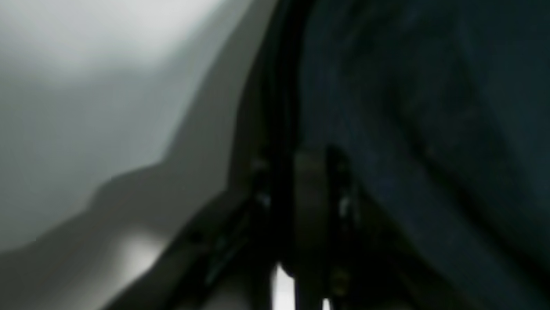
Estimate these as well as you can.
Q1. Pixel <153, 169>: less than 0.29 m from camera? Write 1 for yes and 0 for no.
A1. 1

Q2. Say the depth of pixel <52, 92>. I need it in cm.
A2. 11.4 cm

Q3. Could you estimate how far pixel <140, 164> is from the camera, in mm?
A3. 124 mm

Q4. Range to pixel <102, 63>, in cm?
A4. 12.1 cm

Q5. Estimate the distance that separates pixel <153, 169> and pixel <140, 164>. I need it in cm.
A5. 0.4 cm

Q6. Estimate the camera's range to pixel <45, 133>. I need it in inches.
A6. 4.4 in

